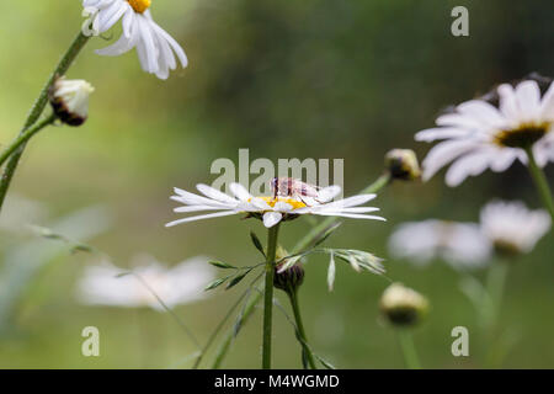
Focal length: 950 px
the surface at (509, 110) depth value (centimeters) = 17.4
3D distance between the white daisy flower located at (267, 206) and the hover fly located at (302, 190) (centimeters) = 1.2
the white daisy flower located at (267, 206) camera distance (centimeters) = 14.1
